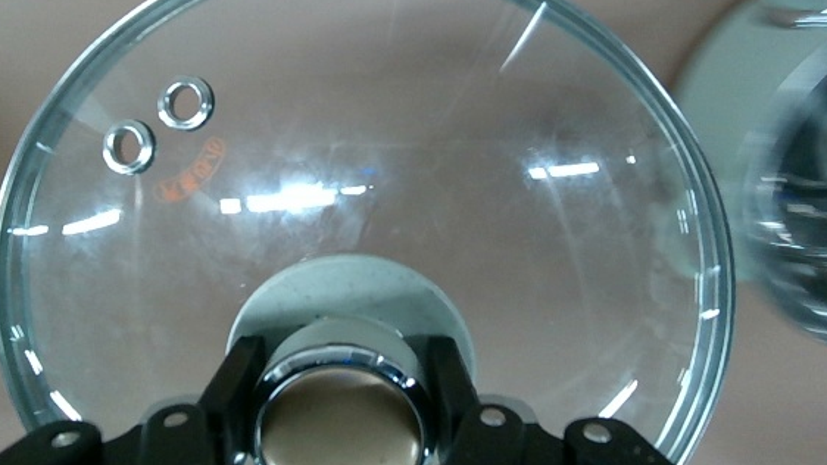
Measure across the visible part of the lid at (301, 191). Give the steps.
Real size ≈ 21.6 cm
Opposite edges: (6, 178), (720, 211)
Apparent size = sqrt((720 - 6)^2 + (211 - 178)^2) = 715 px
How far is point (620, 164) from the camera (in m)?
0.193
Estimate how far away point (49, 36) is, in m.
0.471
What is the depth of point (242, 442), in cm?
13.5
